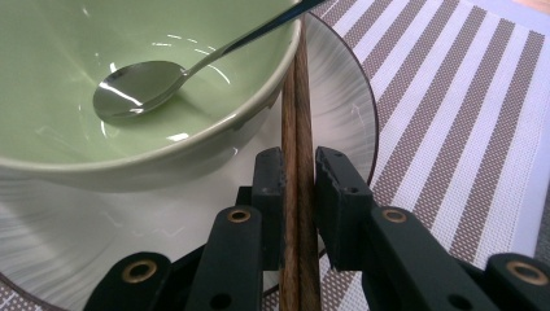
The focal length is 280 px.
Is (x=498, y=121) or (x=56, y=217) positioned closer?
(x=56, y=217)

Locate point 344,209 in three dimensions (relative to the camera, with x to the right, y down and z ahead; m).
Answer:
(0.018, 0.014, 0.071)

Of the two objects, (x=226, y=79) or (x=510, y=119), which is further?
(x=510, y=119)

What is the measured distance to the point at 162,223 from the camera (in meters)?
0.13

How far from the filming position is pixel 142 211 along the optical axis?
12.8 cm

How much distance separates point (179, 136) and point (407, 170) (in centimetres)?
12.3

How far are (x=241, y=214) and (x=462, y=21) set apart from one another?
246mm

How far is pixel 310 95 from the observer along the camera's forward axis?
16.1 cm

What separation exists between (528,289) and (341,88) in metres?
0.12

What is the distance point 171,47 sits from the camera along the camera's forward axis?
155mm

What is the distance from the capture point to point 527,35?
0.21m

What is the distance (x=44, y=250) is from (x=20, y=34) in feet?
0.29

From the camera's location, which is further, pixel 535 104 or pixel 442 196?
pixel 535 104

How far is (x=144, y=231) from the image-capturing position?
0.12 metres

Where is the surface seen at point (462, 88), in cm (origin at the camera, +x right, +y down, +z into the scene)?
(12.5, -4.4, 18.6)

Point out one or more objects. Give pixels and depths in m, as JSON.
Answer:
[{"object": "metal spoon", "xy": [139, 83], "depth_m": 0.140}, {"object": "green bowl", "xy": [69, 95], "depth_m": 0.134}, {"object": "white plate", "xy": [344, 110], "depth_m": 0.146}]

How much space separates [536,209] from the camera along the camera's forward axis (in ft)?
0.49

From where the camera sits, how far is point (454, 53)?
201 mm
